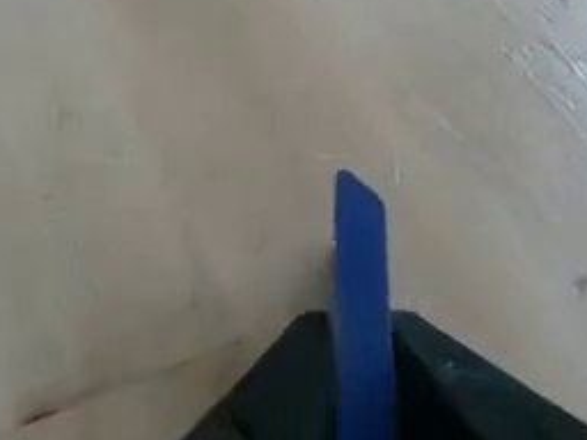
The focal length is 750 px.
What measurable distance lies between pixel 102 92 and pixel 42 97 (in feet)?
0.035

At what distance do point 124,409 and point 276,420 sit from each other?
39 millimetres

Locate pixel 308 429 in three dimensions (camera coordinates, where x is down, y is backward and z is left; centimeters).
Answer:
(2.0, -7.1, -0.1)

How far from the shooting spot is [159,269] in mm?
117

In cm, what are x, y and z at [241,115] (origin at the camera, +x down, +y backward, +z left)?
(-1.9, -13.6, 0.9)

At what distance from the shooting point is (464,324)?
11.2 cm

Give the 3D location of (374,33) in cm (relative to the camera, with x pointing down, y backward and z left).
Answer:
(-3.7, -14.9, -1.6)

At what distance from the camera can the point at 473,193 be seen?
0.413ft

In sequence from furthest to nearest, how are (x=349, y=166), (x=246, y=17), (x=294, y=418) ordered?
(x=246, y=17) > (x=349, y=166) > (x=294, y=418)

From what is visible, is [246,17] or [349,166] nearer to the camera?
[349,166]

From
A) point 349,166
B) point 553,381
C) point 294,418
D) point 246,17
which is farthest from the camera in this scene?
point 246,17

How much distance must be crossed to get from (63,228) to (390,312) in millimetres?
54

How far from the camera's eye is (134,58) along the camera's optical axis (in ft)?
0.474

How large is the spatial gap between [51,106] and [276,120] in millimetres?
41

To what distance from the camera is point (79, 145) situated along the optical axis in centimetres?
13.2

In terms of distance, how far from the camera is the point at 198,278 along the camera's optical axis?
0.116m

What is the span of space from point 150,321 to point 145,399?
12mm

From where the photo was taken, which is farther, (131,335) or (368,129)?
(368,129)

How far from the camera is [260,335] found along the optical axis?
110 millimetres

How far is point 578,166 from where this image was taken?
0.426ft

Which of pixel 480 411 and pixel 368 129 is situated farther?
pixel 368 129

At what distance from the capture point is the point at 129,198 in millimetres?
125

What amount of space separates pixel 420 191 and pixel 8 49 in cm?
8.4
